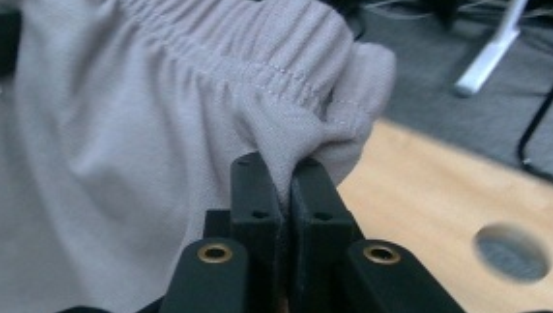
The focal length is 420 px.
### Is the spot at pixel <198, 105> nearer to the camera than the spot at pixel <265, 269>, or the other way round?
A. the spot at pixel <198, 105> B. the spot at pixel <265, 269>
B

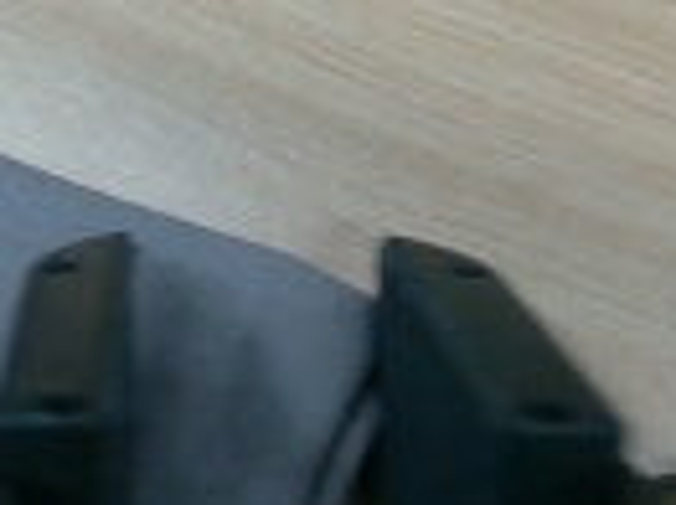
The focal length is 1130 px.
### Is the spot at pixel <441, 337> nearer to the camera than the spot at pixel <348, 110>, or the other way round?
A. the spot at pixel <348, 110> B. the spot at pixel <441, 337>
B

